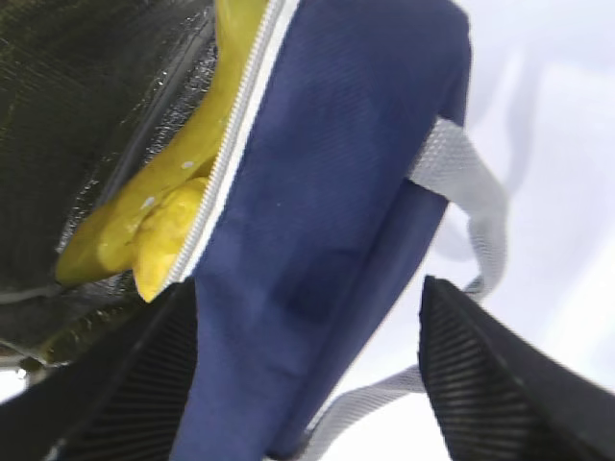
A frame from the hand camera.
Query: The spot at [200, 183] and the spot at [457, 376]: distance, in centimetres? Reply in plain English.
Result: The estimated distance from the spot at [457, 376] to the spot at [200, 183] is 16.2 centimetres.
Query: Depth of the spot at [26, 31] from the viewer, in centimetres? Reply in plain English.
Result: The camera is separated from the spot at [26, 31] by 24.5 centimetres.
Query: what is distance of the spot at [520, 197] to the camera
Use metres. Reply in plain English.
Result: The z-distance from the camera to the spot at [520, 197] is 0.294 metres.
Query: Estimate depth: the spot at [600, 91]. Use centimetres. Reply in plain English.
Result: From the lens, the spot at [600, 91] is about 29.1 centimetres away.
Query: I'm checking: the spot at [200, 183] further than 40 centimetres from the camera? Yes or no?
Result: no
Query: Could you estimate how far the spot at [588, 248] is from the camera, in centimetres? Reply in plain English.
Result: The range from the camera to the spot at [588, 248] is 28.0 centimetres.
